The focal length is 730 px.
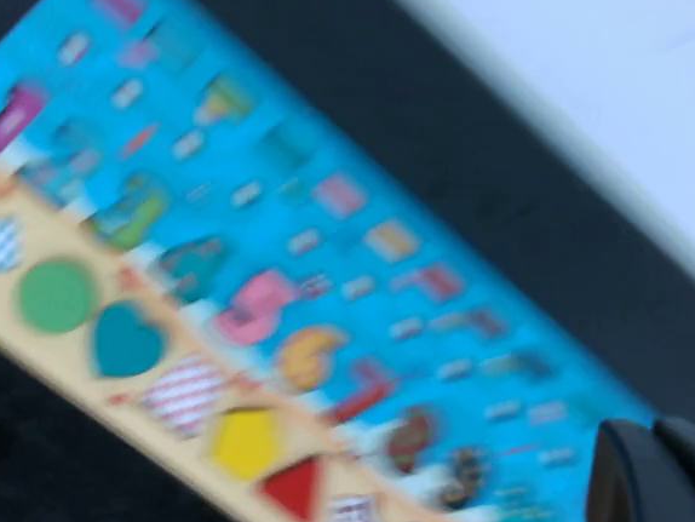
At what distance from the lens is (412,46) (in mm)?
411

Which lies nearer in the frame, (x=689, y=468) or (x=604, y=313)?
(x=689, y=468)

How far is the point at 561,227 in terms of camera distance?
439mm

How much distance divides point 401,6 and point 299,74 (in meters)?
0.072

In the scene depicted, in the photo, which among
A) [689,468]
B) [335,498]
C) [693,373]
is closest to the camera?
[689,468]

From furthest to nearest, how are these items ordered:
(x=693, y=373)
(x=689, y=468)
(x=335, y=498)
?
1. (x=693, y=373)
2. (x=335, y=498)
3. (x=689, y=468)

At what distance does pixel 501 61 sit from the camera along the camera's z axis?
1.410ft

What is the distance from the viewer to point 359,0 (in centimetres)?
40.2

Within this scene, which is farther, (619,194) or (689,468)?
(619,194)

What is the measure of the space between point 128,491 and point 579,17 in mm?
350

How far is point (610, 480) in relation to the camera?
10.1cm

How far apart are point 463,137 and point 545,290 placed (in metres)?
0.103

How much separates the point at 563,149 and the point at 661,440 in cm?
36.1

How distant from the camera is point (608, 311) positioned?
1.469 ft

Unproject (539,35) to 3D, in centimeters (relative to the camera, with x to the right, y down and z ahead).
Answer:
(11.0, -12.9, 42.3)

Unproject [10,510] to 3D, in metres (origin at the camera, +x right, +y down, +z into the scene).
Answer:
(-0.151, 0.112, 0.330)

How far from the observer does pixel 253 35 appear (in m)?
0.385

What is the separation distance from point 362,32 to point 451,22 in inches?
2.14

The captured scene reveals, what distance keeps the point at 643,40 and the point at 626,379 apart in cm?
20.1

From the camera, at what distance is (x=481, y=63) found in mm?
425

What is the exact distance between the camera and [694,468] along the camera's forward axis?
0.311ft

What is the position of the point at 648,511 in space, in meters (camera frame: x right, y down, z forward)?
(0.034, 0.028, 0.083)

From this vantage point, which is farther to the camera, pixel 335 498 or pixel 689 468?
pixel 335 498
